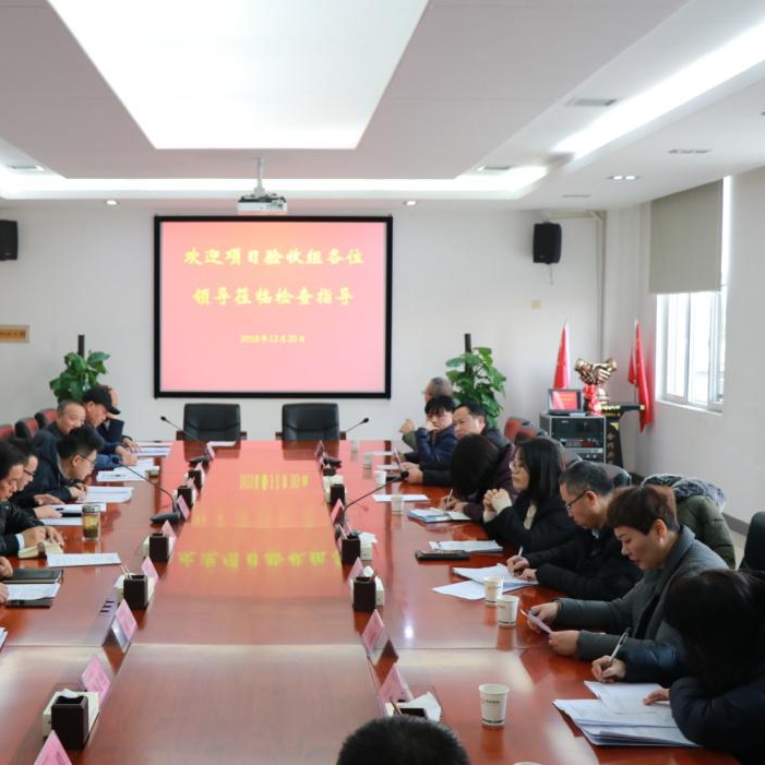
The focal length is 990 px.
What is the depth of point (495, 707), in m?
2.24
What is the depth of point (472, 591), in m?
3.40
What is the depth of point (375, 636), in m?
2.81
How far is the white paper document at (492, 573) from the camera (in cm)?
360.0
